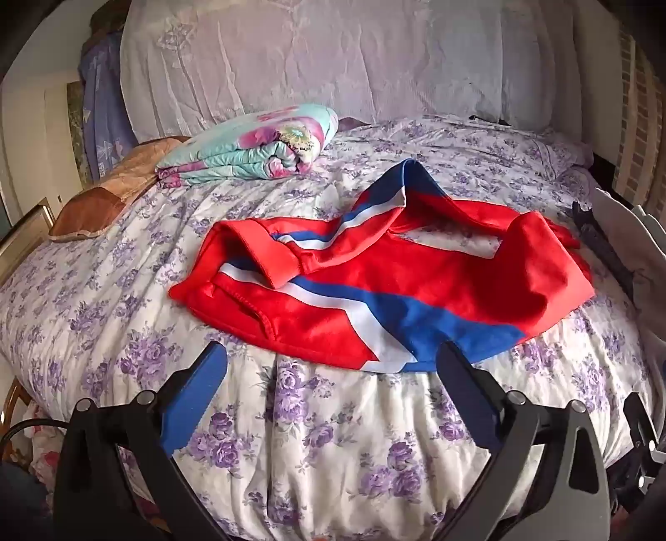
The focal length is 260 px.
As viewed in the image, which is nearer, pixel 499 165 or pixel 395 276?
pixel 395 276

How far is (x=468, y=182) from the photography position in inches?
19.57

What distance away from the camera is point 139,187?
530 mm

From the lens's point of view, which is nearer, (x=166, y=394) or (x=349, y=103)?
(x=166, y=394)

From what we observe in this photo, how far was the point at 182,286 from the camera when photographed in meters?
0.25

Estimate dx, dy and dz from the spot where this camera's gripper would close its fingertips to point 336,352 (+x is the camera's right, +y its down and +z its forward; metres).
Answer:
(0.004, 0.029, 0.069)

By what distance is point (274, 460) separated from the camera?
136 millimetres

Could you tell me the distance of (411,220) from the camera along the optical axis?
1.219ft

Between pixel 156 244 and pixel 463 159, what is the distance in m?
0.75

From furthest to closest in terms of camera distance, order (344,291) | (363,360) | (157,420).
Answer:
(344,291) → (363,360) → (157,420)

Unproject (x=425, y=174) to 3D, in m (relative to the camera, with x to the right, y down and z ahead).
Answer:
(0.133, -0.140, 0.324)

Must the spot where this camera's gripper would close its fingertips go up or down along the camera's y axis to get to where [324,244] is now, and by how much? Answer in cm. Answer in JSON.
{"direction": "up", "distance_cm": 6.9}

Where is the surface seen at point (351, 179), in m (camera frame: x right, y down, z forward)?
(0.042, -0.192, 0.499)

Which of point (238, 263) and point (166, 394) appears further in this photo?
point (238, 263)

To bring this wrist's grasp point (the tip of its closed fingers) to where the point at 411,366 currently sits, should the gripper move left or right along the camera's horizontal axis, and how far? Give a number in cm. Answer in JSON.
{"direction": "right", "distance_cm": 6.4}

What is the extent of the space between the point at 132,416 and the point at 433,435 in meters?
0.18

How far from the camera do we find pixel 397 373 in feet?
0.62

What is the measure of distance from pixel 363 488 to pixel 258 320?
162 millimetres

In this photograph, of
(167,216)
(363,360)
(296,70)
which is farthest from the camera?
(296,70)

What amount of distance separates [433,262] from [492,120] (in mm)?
745

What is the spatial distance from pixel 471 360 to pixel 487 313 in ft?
0.20

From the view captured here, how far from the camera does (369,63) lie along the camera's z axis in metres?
0.63

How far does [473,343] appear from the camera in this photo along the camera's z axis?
18.9 centimetres

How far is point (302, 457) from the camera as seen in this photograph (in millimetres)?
139

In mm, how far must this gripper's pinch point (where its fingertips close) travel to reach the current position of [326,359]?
74

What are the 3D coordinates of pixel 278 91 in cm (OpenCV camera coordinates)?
(-18.4, -63.5, 71.6)

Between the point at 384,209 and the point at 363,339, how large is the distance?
20.2 centimetres
